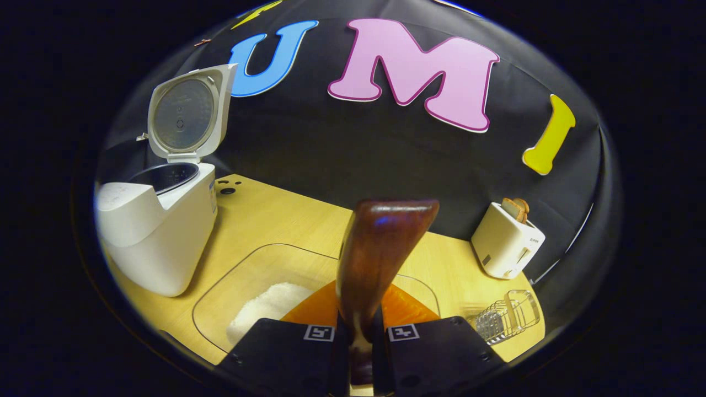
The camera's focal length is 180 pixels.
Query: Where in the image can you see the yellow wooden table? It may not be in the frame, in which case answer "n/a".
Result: (287, 215)
